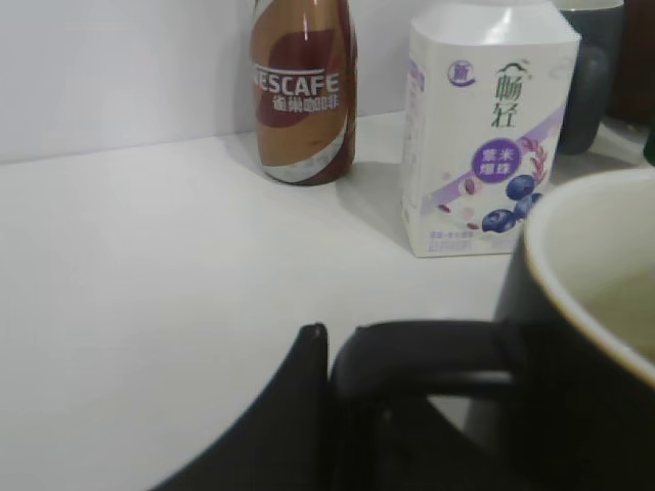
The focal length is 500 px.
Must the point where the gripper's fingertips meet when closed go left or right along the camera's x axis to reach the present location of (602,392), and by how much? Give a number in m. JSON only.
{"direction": "right", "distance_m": 0.033}

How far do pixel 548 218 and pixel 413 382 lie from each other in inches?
1.56

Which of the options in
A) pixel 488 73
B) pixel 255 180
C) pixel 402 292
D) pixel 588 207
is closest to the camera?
pixel 588 207

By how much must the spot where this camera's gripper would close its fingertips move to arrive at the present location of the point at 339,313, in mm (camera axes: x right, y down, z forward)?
(2, 1, 74)

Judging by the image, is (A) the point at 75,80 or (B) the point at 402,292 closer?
(B) the point at 402,292

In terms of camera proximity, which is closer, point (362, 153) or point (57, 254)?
point (57, 254)

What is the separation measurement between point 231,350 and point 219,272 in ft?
0.149

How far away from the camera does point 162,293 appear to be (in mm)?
205

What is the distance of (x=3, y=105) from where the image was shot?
286 millimetres

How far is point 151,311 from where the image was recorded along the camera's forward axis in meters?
0.195

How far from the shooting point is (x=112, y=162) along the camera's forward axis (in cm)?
30.1

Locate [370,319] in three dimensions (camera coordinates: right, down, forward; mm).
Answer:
(16, 35, 192)

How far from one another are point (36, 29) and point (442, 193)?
0.233 meters

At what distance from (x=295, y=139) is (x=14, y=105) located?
164 mm

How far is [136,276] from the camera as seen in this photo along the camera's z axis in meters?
0.213

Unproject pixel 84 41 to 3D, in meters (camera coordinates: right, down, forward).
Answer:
(-0.135, -0.104, 0.282)

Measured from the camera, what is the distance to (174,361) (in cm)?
17.5

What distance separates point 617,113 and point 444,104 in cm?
22.4

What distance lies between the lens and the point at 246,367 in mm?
172

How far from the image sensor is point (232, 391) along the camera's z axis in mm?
164

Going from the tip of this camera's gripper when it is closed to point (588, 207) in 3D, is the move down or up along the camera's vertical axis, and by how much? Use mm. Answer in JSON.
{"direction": "up", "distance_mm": 36}

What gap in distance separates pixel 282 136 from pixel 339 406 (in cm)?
19.3

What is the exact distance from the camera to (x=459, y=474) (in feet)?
0.210

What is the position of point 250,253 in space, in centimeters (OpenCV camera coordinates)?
(-3.5, 1.1, 22.7)

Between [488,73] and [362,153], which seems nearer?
[488,73]

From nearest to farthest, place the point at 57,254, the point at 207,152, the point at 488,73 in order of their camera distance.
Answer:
the point at 488,73 → the point at 57,254 → the point at 207,152

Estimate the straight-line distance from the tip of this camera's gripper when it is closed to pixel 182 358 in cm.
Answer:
7.7
